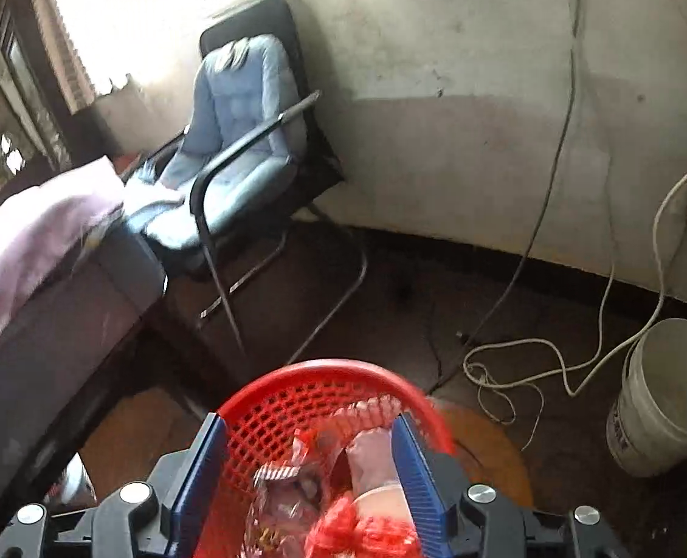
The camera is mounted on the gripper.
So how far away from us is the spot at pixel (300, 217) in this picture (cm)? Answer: About 141.0 cm.
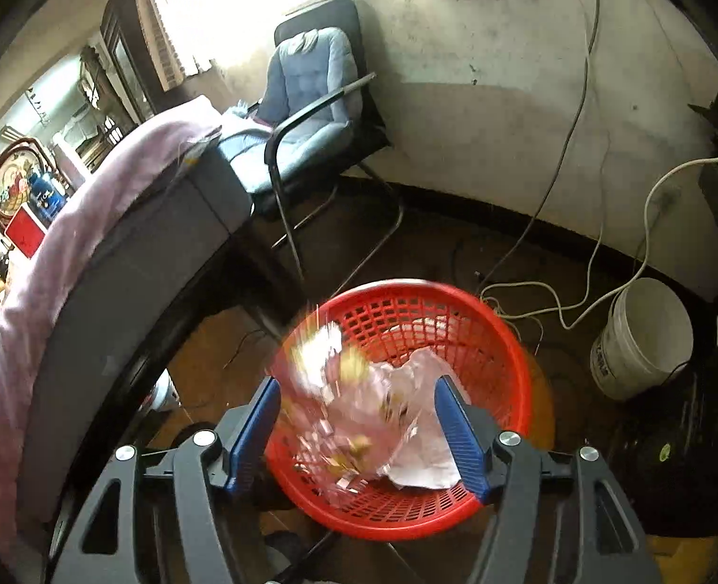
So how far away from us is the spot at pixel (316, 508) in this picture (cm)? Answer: About 15.8 cm.
